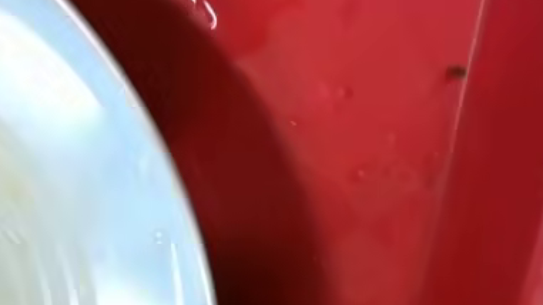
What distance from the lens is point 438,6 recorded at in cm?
8.0

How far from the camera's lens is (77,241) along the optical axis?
9.6 cm

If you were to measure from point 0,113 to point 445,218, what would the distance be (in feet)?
0.300

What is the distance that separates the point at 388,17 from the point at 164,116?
44 millimetres

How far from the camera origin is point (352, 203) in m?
0.088

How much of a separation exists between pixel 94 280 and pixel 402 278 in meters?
0.063

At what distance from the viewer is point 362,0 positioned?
82 millimetres

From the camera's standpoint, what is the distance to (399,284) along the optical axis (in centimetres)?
8.8

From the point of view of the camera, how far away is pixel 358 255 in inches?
3.50

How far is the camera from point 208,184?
0.092 meters

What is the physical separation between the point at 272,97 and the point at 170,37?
23mm

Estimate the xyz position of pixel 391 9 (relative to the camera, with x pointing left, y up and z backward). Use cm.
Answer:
(-2.0, 2.4, -8.2)

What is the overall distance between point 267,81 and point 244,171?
0.058ft

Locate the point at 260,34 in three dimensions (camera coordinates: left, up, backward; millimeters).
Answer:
(2, 21, -86)

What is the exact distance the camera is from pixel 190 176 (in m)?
0.092

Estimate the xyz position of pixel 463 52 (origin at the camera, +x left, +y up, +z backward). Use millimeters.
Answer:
(-31, 16, -81)

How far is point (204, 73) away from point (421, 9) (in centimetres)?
3.9

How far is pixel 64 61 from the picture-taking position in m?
0.089
